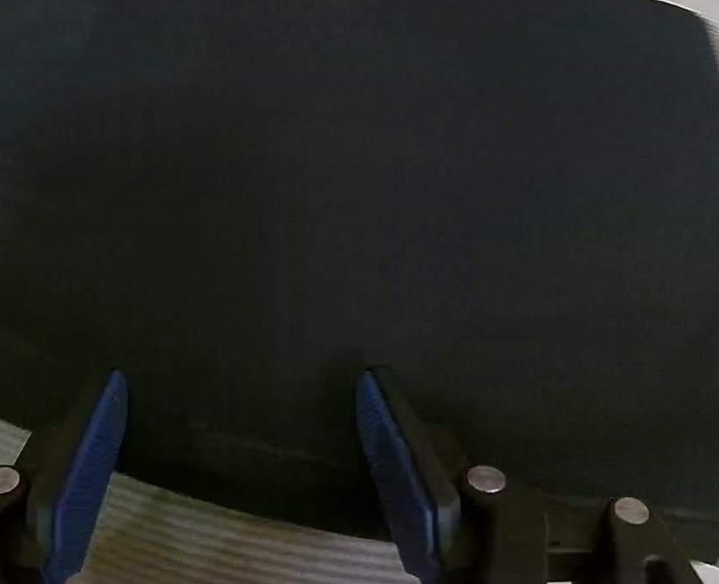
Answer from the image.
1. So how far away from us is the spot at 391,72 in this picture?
about 16.8 centimetres
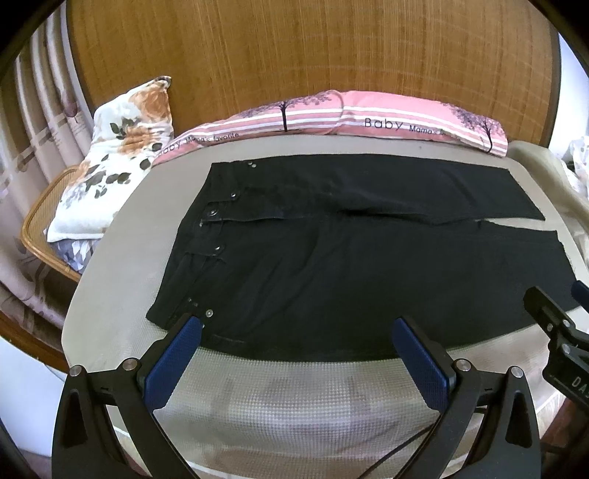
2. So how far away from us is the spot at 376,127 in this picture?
about 45.2 centimetres
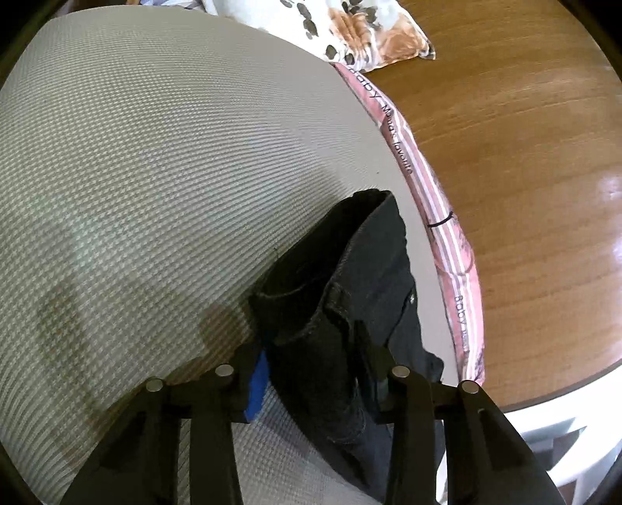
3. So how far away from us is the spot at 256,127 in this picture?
about 14.4 centimetres
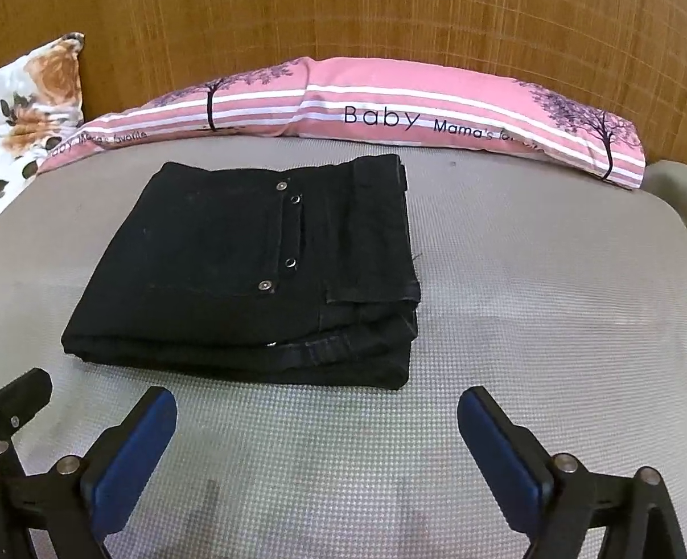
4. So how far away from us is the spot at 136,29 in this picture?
about 46.7 centimetres
